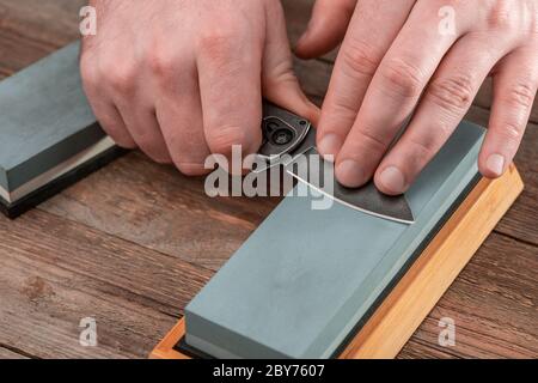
* **the sharpening stone at (324, 268) grasp width (cm):** 6.7
